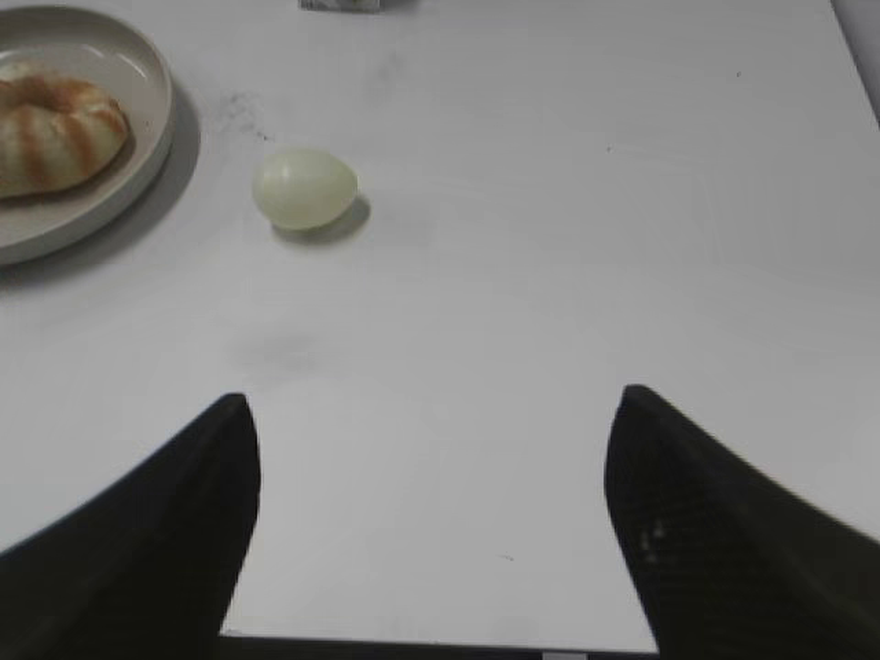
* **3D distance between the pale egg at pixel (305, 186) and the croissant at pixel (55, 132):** 6.0 inches
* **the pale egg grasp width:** 2.3 inches
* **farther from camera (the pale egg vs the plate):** The plate
